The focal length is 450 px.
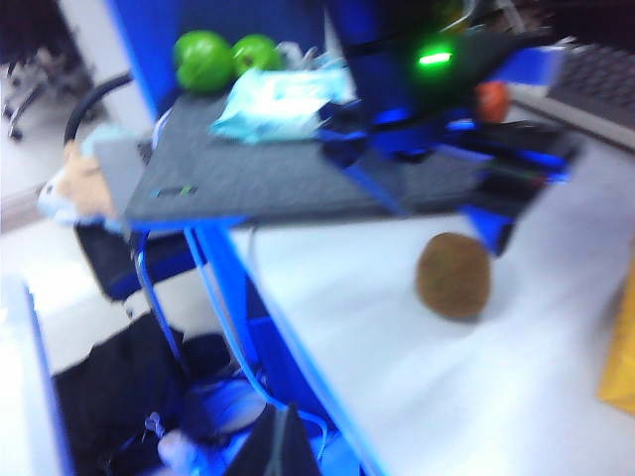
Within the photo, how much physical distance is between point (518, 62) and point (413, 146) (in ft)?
0.28

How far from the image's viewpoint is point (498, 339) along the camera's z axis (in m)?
0.35

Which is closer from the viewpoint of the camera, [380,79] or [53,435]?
[380,79]

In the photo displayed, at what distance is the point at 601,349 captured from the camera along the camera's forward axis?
1.091ft

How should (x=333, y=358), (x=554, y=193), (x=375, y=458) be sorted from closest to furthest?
1. (x=375, y=458)
2. (x=333, y=358)
3. (x=554, y=193)

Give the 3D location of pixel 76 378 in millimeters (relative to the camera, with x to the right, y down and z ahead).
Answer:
(-567, 326, 1043)

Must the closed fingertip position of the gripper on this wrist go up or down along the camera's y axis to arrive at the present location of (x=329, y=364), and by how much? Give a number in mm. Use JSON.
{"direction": "down", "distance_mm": 60}

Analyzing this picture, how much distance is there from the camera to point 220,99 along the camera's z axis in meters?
0.66

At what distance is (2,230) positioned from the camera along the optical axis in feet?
6.38

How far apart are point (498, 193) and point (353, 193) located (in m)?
0.25

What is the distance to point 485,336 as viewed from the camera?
350mm

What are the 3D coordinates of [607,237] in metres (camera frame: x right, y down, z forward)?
(0.261, 0.001, 0.415)

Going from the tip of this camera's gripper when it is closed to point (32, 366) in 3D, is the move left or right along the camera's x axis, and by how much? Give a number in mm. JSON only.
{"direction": "left", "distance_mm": 222}

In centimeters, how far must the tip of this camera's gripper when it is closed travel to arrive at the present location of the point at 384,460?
22.5

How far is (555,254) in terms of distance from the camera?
0.41 meters

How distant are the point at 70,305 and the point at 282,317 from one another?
146.3 cm

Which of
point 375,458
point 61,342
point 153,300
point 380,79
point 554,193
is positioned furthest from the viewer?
point 61,342

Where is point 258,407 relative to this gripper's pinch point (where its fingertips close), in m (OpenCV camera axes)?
(-0.144, 0.367, 0.976)

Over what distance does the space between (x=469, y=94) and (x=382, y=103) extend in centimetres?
4.4

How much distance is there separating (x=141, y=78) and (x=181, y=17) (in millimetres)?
103

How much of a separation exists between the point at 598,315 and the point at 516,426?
12.3 centimetres

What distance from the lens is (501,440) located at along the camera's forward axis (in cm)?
29.1

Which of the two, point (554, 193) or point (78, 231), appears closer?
point (554, 193)

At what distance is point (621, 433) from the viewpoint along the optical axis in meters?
0.29

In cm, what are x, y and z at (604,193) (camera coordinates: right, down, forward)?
(28.6, -4.3, 46.0)

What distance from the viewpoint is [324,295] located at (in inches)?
15.59

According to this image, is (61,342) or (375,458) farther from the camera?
(61,342)
